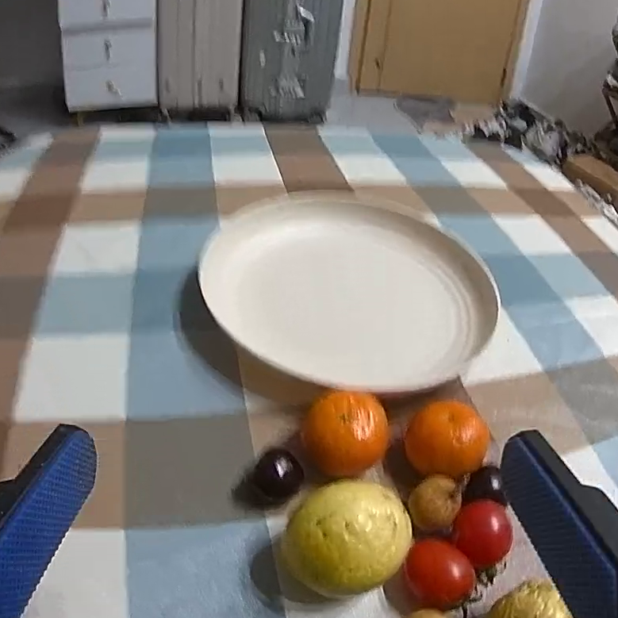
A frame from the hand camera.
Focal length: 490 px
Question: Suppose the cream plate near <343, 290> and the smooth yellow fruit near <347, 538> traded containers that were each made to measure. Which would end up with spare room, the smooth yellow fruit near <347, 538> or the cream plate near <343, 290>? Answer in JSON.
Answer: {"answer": "the smooth yellow fruit"}

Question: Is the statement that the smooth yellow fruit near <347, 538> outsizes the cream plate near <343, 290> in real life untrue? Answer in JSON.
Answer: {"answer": "yes"}

